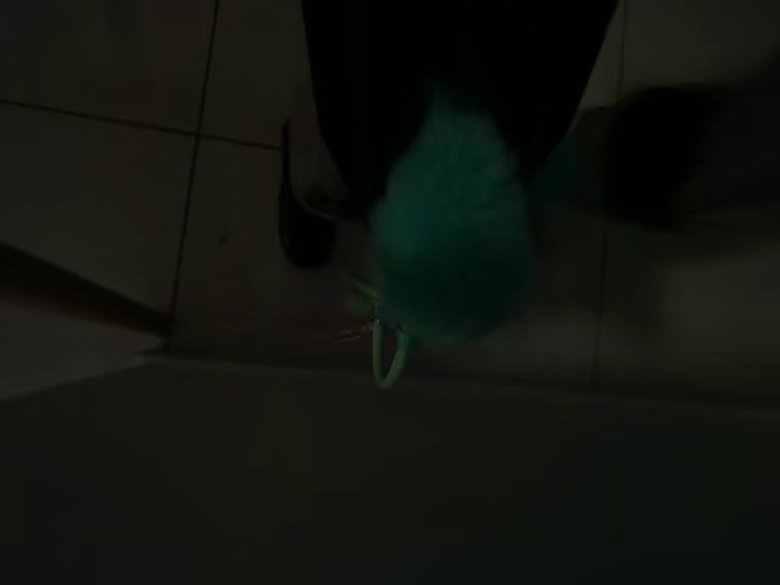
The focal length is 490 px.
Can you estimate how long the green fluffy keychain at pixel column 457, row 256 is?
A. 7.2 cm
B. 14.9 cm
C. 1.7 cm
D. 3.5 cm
D.
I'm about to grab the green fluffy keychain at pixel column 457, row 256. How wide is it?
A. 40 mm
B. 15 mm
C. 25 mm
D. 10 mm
C.
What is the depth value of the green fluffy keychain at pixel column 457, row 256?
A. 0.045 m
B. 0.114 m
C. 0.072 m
C.
